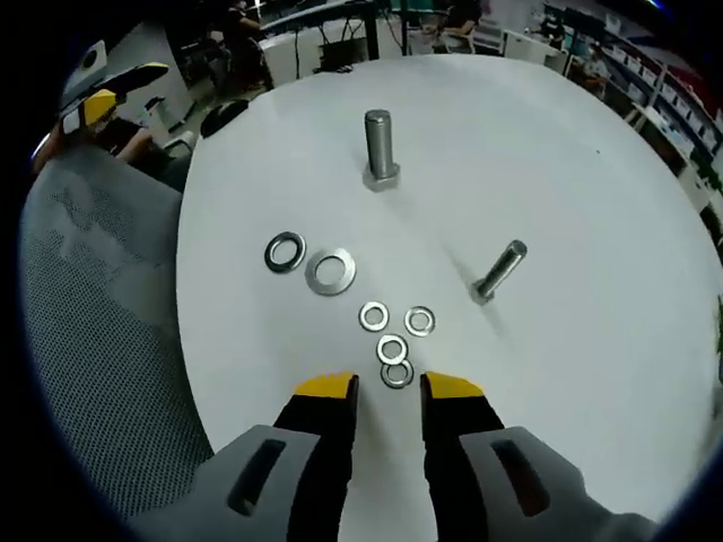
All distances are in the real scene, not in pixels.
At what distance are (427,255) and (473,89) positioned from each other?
13.99 inches

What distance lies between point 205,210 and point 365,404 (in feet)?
0.831

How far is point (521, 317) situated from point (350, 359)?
115 mm

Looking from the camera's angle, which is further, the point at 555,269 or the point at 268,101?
the point at 268,101

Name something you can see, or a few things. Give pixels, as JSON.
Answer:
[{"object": "white table", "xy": [586, 202]}]

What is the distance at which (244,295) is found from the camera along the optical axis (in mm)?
162

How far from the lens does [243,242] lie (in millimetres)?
185

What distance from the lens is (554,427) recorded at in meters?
0.102

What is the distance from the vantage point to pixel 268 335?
0.147 metres

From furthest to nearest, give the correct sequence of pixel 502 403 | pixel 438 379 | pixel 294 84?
pixel 294 84 > pixel 502 403 > pixel 438 379

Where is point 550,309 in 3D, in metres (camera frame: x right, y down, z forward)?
(0.125, 0.029, 0.139)

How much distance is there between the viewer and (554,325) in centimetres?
13.4

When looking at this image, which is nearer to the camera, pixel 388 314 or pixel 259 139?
pixel 388 314

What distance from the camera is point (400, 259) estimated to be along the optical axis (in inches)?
6.50

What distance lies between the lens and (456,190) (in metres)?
0.191

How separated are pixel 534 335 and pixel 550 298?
0.108ft

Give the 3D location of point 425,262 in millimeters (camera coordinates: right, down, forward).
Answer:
(33, -5, 163)

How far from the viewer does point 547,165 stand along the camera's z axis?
206mm
